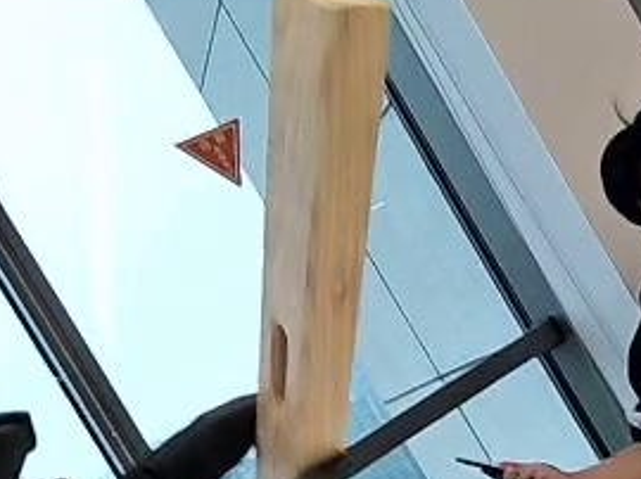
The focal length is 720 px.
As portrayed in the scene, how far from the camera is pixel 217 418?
267 mm

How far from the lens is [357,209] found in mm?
211

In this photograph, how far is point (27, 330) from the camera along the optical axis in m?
1.508

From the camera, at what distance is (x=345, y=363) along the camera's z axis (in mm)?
232

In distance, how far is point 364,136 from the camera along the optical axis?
204 mm

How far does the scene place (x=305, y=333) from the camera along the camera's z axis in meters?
0.228
